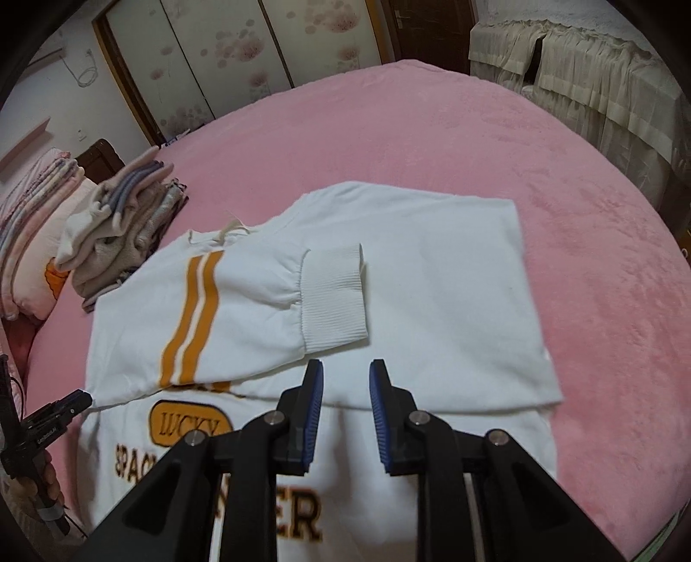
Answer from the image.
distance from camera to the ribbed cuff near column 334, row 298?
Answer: 18.6 centimetres.
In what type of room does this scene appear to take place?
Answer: A bedroom
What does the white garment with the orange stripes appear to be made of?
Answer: Soft knitted fabric
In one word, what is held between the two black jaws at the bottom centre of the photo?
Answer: Nothing
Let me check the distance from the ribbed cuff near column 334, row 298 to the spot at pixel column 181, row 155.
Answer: 112.6 centimetres.
